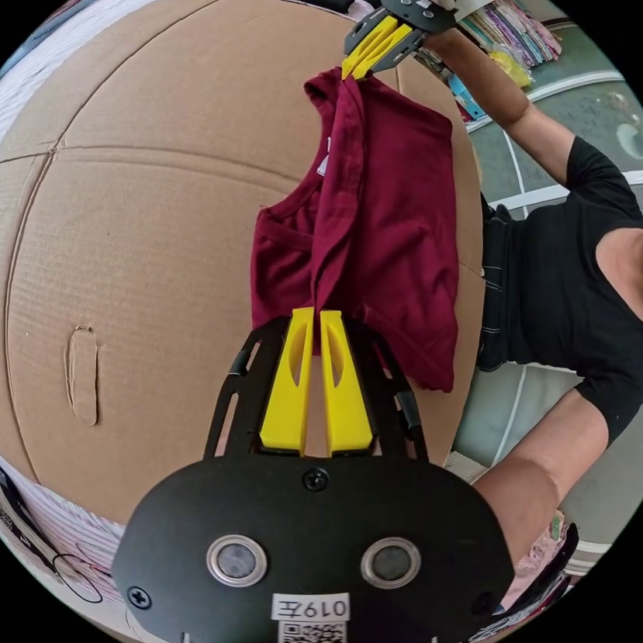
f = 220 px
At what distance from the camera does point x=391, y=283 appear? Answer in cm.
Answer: ~38.9 centimeters
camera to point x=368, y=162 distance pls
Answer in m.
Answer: ~0.359 meters
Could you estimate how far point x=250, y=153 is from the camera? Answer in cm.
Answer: ~28.2 centimeters
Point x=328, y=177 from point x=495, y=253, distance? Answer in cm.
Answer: ~76.4 centimeters
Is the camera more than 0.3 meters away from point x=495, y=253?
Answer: yes
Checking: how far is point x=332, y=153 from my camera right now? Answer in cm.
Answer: ~30.6 centimeters
